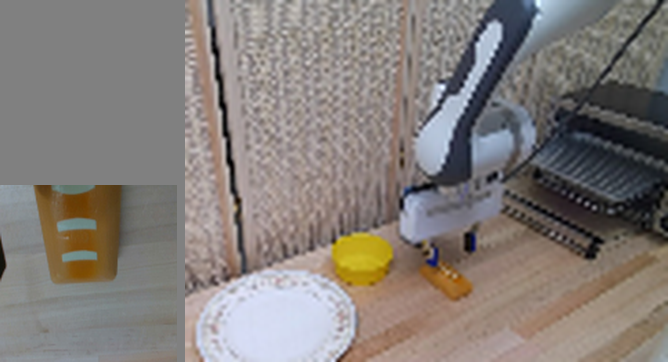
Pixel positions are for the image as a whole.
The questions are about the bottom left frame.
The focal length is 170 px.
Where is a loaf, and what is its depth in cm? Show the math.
Pixel: (83, 234)
Endpoints: (43, 234), (118, 234)
Span in the image = 118 - 43 = 75 px
Actual span ≈ 4.3 cm
Distance = focal length * actual span / span in the image = 170 * 4.3 / 75 = 9.7 cm
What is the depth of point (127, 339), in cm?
18.3
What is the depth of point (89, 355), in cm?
19.8
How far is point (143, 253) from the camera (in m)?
0.130
